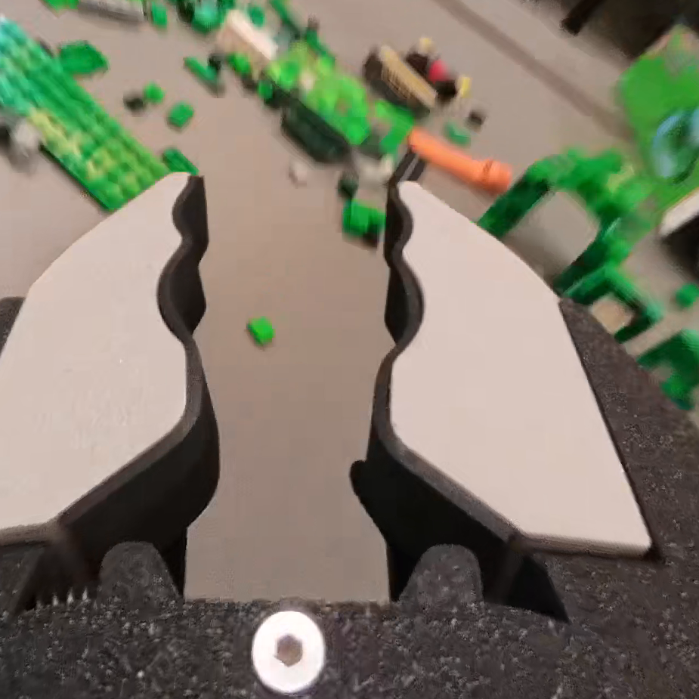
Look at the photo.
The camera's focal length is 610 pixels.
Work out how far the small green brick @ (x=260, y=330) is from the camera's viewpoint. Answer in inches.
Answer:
8.8 inches.
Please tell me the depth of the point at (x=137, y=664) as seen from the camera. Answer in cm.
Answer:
5.3 centimeters.
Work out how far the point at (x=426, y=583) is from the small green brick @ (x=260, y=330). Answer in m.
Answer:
0.167 meters.
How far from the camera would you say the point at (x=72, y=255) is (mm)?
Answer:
96 millimeters.
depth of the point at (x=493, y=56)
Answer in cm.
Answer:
51.5 centimeters.
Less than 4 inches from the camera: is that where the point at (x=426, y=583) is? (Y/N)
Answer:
Y.
